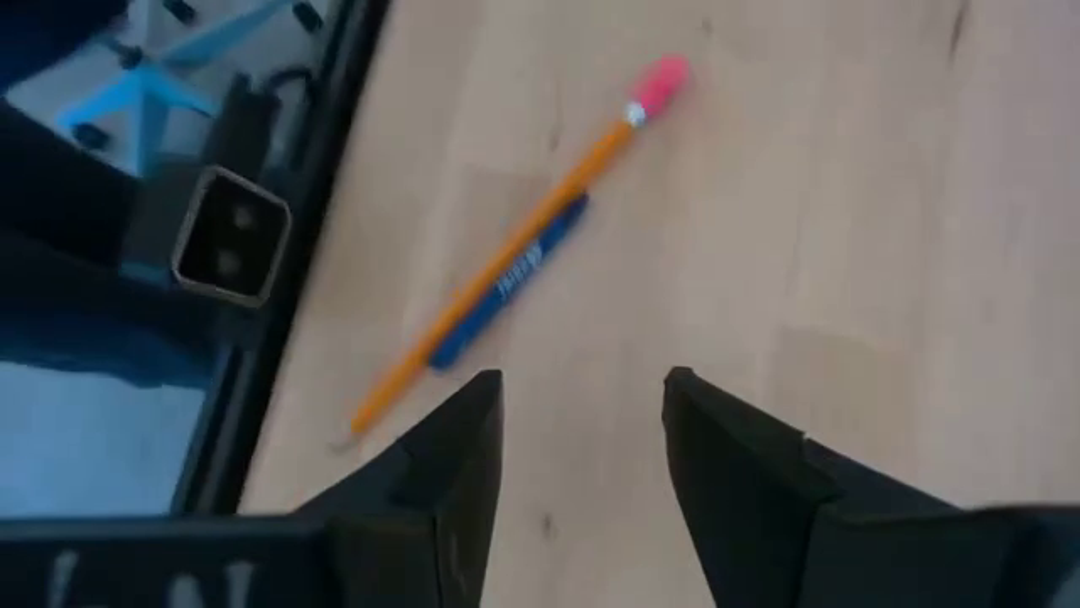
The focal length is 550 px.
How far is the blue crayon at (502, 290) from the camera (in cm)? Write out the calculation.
Real span ≈ 8.9 cm
Endpoints: (434, 367), (588, 197)
Span in the image = sqrt((588 - 434)^2 + (367 - 197)^2) = 229 px
Depth = focal length * real span / span in the image = 550 * 8.9 / 229 = 21.4 cm
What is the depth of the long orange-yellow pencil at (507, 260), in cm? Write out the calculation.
Real span ≈ 19.5 cm
Endpoints: (358, 432), (682, 59)
Span in the image = sqrt((682 - 358)^2 + (432 - 59)^2) = 494 px
Depth = focal length * real span / span in the image = 550 * 19.5 / 494 = 21.7 cm
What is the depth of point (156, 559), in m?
0.035
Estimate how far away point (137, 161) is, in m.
1.182
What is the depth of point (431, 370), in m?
0.216
